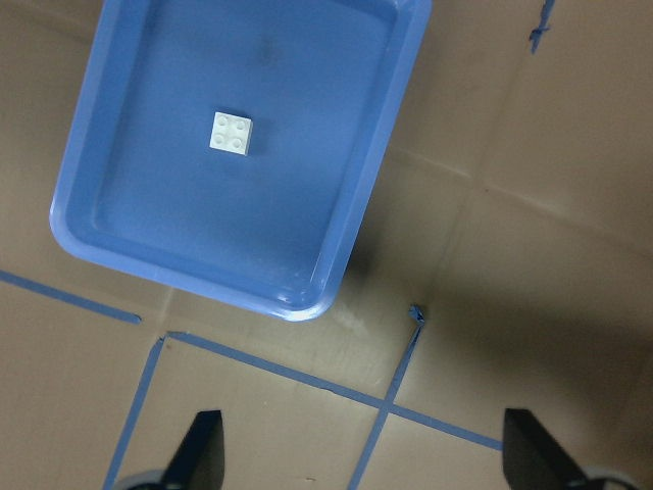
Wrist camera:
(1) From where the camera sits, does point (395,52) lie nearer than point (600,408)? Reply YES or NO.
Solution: YES
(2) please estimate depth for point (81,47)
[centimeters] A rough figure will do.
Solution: 43
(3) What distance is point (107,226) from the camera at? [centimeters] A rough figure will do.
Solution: 45
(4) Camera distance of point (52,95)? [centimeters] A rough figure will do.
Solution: 43
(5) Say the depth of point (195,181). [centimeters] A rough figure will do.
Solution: 45
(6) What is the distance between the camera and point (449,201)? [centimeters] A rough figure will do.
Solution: 46
